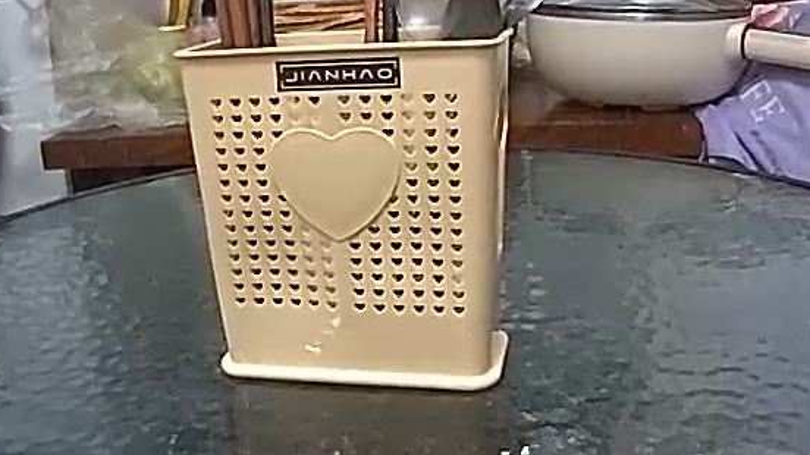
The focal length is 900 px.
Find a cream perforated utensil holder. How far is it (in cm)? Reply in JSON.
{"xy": [355, 217], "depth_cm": 38.5}
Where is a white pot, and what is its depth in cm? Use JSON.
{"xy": [639, 63], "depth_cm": 96.5}
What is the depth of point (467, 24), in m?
0.40
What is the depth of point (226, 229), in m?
0.40
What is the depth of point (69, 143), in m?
1.07
